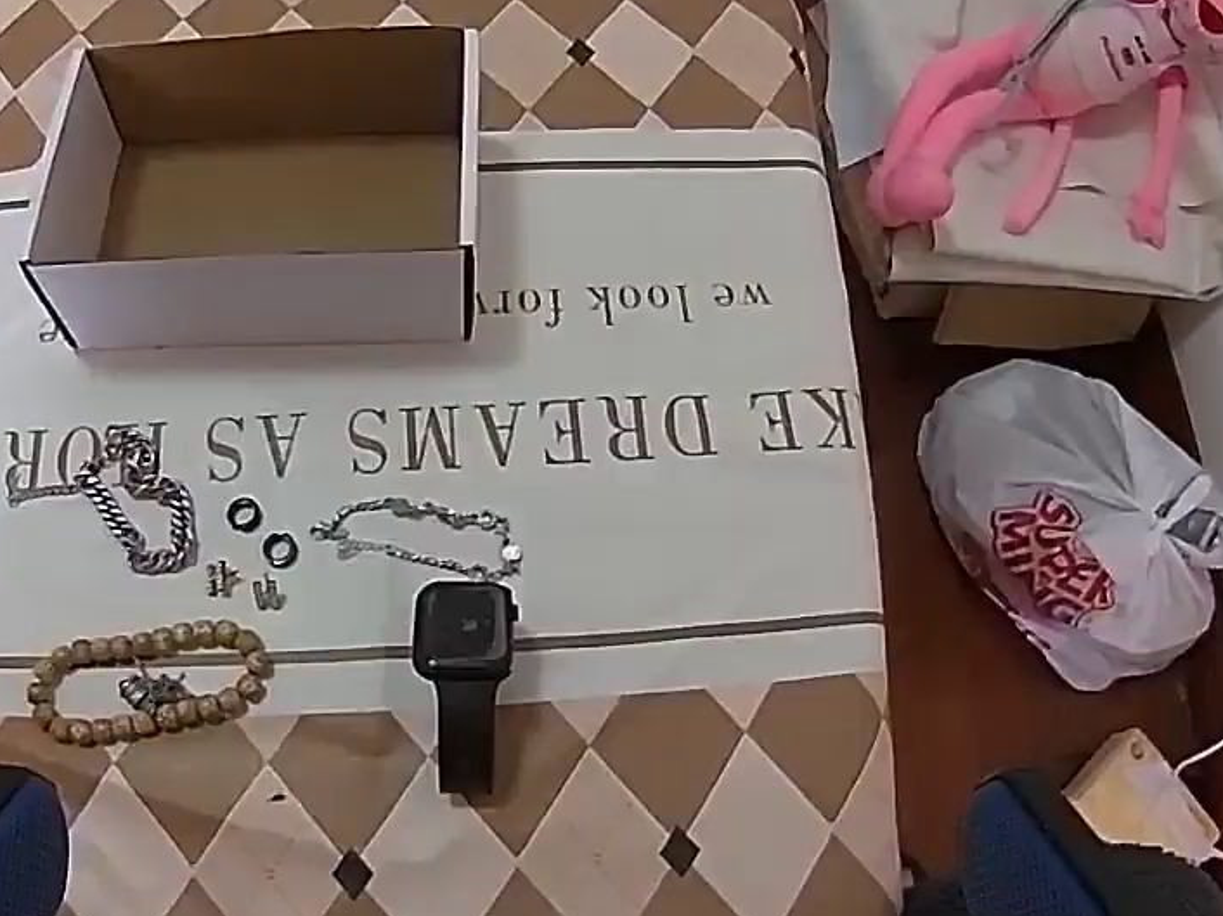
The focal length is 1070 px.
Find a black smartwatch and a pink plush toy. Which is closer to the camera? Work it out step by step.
Black smartwatch: at (459, 639), depth ≈ 36.0 cm
Pink plush toy: at (1182, 7), depth ≈ 70.4 cm
Depths: 36.0 < 70.4
Closer: black smartwatch
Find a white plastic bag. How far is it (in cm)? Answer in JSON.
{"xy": [1076, 515], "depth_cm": 73.9}
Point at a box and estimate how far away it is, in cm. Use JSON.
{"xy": [229, 186], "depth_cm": 48.1}
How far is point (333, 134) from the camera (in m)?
0.492
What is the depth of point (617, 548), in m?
0.424
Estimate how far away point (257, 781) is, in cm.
38.2
